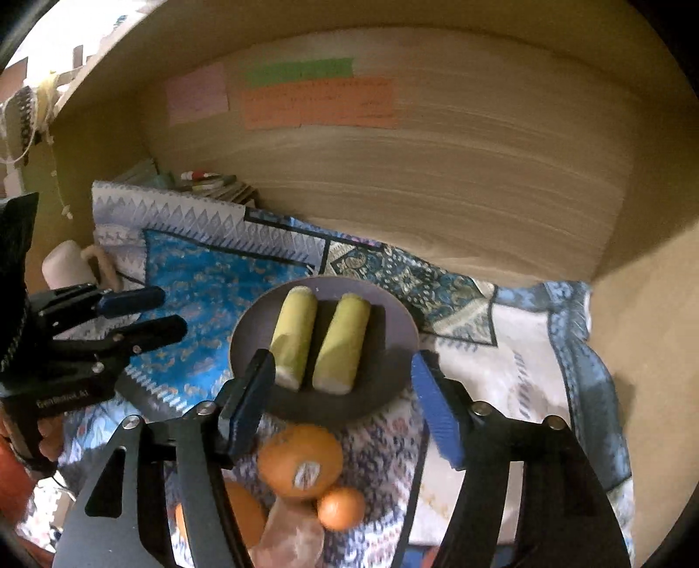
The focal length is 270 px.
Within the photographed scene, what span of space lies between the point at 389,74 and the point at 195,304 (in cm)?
37.0

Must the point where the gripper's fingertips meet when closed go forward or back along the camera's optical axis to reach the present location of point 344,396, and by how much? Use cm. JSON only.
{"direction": "forward", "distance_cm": 10.3}

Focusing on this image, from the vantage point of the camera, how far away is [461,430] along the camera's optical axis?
0.065 meters

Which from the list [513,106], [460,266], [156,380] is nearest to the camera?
[513,106]

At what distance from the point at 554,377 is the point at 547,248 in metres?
0.163

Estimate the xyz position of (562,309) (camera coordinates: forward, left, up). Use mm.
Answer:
(275, -300, -27)

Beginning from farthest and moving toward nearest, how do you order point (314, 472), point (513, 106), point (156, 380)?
point (156, 380), point (513, 106), point (314, 472)

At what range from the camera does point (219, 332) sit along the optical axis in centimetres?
29.9

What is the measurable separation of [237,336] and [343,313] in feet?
0.386

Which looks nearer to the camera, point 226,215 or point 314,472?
point 314,472

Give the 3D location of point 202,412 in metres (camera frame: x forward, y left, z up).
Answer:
(0.071, 0.044, -0.039)

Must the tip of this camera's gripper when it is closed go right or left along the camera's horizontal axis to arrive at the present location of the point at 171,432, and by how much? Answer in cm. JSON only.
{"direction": "left", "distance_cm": 5.4}

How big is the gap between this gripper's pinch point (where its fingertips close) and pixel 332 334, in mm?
123

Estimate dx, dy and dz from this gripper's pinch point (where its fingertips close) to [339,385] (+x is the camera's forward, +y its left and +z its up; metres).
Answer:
(0.096, 0.004, -0.048)

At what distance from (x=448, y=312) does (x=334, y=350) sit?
173 millimetres

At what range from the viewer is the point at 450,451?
0.065m

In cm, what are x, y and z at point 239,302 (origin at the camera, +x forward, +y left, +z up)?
(33.0, 13.2, -1.7)

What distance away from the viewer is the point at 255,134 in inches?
12.74

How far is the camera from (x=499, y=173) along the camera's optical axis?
0.818ft

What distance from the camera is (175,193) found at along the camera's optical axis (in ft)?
0.903

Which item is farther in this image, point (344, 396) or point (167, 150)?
point (167, 150)

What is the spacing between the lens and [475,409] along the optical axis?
0.235 feet

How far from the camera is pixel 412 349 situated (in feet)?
0.835

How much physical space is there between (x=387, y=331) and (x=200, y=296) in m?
0.254

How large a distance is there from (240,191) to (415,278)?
0.284 metres

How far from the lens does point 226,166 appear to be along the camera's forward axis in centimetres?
37.4

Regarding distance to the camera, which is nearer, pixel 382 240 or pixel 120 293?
pixel 120 293
